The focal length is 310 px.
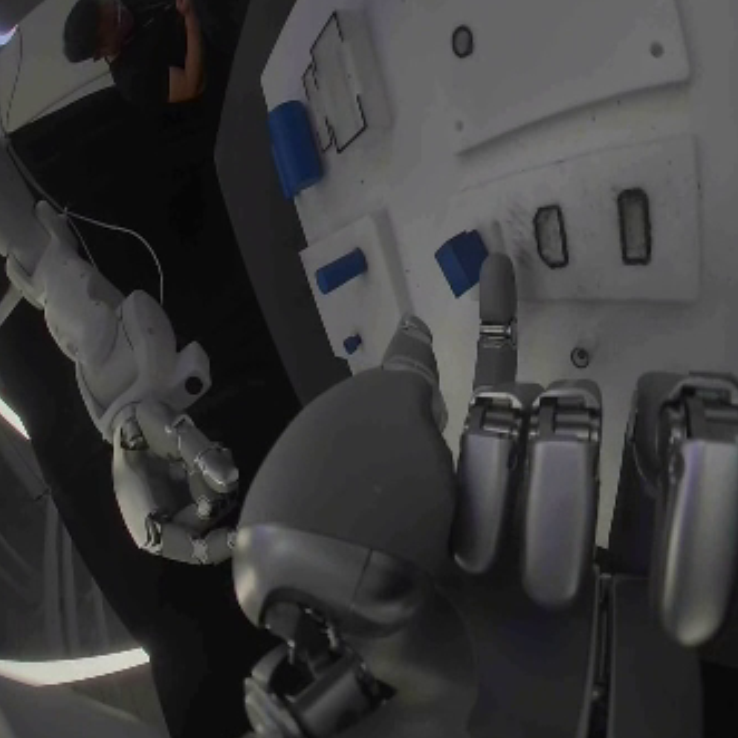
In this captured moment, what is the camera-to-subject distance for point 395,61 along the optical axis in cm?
14.3

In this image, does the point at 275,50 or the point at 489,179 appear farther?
the point at 275,50

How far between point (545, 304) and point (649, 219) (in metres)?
0.066

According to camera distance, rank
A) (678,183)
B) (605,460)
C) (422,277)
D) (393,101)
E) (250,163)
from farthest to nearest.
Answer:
(250,163), (422,277), (393,101), (605,460), (678,183)

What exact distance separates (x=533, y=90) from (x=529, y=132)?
18 millimetres

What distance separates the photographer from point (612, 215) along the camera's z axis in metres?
0.085

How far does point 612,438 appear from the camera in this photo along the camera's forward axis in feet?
0.416

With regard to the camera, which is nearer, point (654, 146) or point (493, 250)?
point (654, 146)

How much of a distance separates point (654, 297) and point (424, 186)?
0.134 m

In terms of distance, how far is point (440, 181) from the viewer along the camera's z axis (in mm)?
157

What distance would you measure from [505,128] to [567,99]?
3.1 cm

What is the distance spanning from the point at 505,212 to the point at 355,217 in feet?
0.444

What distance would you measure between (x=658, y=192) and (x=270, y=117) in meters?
0.266

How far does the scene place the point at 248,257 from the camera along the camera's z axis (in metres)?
0.512

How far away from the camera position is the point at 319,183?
25.4cm

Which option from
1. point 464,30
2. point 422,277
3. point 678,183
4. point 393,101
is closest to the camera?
point 678,183

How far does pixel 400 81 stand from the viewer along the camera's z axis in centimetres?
14.8

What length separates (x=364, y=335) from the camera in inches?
10.56

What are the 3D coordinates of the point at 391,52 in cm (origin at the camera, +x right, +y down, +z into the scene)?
(0.4, -15.0, 14.2)

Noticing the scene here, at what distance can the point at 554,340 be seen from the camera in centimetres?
13.9

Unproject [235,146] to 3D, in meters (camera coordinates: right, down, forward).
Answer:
(-0.217, -0.264, 0.400)

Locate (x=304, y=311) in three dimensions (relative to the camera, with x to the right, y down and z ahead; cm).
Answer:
(-8.6, -5.9, 39.5)

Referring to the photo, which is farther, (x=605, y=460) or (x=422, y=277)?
(x=422, y=277)
